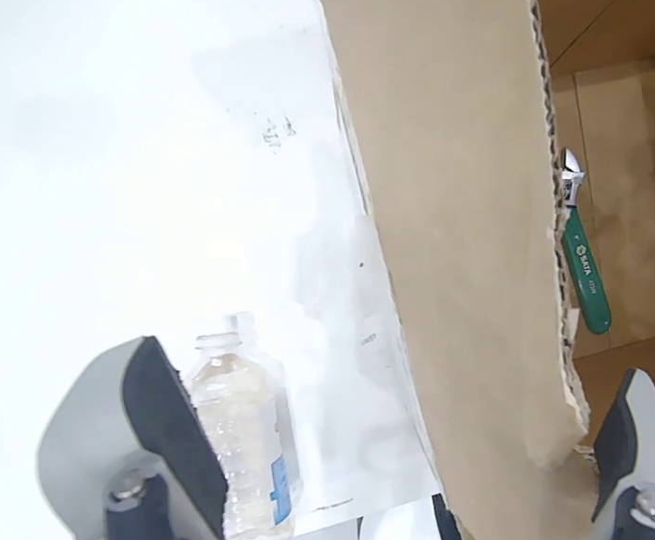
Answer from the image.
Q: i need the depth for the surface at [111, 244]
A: 14.4 inches
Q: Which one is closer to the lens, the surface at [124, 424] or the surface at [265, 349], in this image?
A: the surface at [124, 424]
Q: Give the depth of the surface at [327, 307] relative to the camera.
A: 14.1 inches
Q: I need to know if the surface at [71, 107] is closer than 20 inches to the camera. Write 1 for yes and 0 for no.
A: 1
